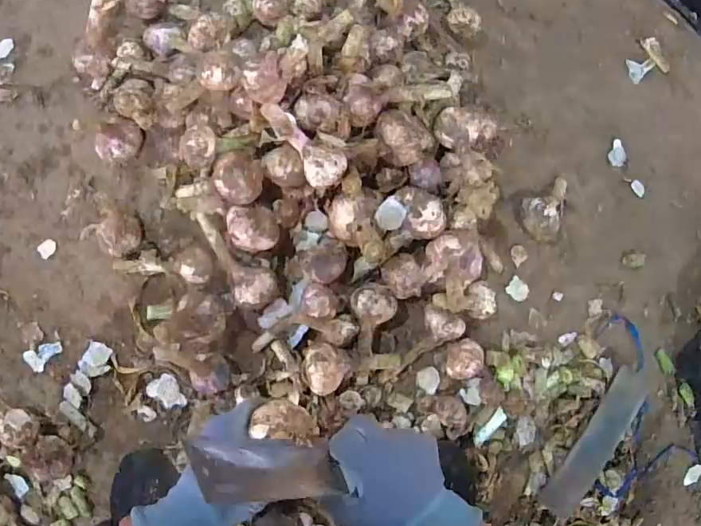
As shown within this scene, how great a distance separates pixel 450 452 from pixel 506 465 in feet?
0.313

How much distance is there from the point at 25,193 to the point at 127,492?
0.413 metres

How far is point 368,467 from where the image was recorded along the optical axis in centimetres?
34.4

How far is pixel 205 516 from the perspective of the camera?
0.288 meters

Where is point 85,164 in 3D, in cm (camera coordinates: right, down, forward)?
(-33.2, -13.3, 55.7)

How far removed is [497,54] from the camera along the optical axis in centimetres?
66.5

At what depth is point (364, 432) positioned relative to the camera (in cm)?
36.0

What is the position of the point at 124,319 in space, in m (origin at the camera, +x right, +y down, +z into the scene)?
(-0.267, 0.066, 0.539)

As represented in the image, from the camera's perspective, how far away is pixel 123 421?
1.714 feet

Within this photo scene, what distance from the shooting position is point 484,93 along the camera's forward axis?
64.8 centimetres

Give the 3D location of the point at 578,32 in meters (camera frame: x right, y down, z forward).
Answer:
(0.405, -0.383, 0.703)

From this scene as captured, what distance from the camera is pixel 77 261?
0.539 meters

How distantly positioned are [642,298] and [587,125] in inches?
10.42

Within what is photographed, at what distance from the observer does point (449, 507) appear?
348 millimetres

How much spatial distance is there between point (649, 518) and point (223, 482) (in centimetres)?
71.9

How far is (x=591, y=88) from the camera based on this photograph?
27.20 inches
